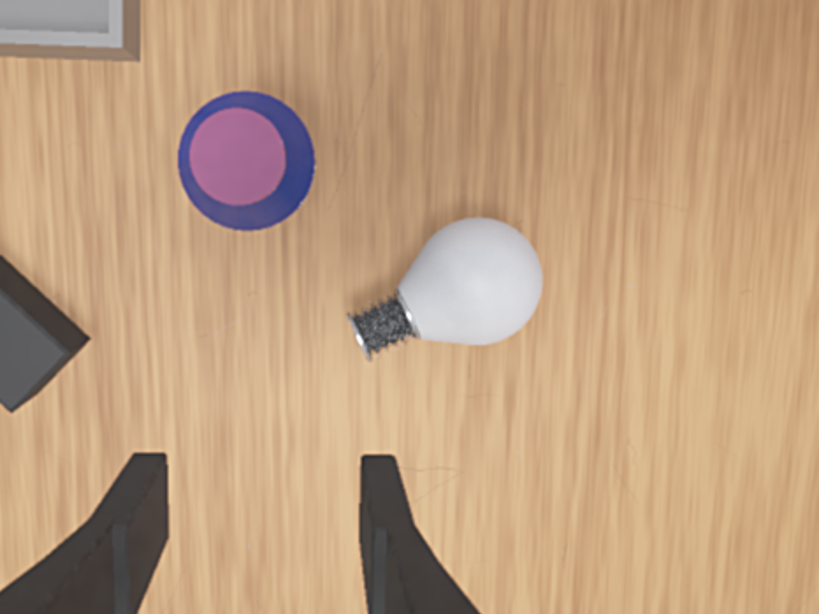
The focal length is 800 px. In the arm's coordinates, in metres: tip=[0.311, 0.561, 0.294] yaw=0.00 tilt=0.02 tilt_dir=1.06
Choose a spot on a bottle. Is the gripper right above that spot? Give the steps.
Bottle: at (246, 160)
Where the gripper would land: (289, 324)
Error right in the picture ≈ -0.011 m
Error up in the picture ≈ 0.072 m
Picture right, in the arm's axes = (cos(yaw), sin(yaw)) = (cos(0.00), sin(0.00)) = (1.000, 0.000)
Picture up, in the arm's axes = (-sin(yaw), cos(yaw)) = (0.000, 1.000)
Move = error right × picture right + error up × picture up = -0.011 × (1.000, 0.000) + 0.072 × (0.000, 1.000) = (-0.011, 0.072) m
Target = tip + move = (0.311, 0.561) + (-0.011, 0.072) = (0.300, 0.633) m
Distance to move = √((-0.011)² + 0.072²) = 0.073 m
Lined up (within 0.02 m)? 0.073 ≥ 0.02, so no
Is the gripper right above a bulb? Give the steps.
Bulb: at (457, 291)
Where the gripper would land: (289, 324)
Error right in the picture ≈ 0.071 m
Error up in the picture ≈ 0.023 m
Picture right, in the arm's axes = (cos(yaw), sin(yaw)) = (cos(0.00), sin(0.00)) = (1.000, 0.000)
Picture up, in the arm's axes = (-sin(yaw), cos(yaw)) = (0.000, 1.000)
Move = error right × picture right + error up × picture up = 0.071 × (1.000, 0.000) + 0.023 × (0.000, 1.000) = (0.071, 0.023) m
Target = tip + move = (0.311, 0.561) + (0.071, 0.023) = (0.382, 0.584) m
Distance to move = √(0.071² + 0.023²) = 0.075 m
Lined up (within 0.02 m)? 0.075 ≥ 0.02, so no
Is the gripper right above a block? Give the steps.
Block: at (0, 331)
Where the gripper would land: (289, 324)
Error right in the picture ≈ -0.123 m
Error up in the picture ≈ 0.001 m
Picture right, in the arm's axes = (cos(yaw), sin(yaw)) = (cos(0.00), sin(0.00)) = (1.000, 0.000)
Picture up, in the arm's axes = (-sin(yaw), cos(yaw)) = (0.000, 1.000)
Move = error right × picture right + error up × picture up = -0.123 × (1.000, 0.000) + 0.001 × (0.000, 1.000) = (-0.123, 0.001) m
Target = tip + move = (0.311, 0.561) + (-0.123, 0.001) = (0.188, 0.562) m
Distance to move = √((-0.123)² + 0.001²) = 0.123 m
Lined up (within 0.02 m)? 0.123 ≥ 0.02, so no
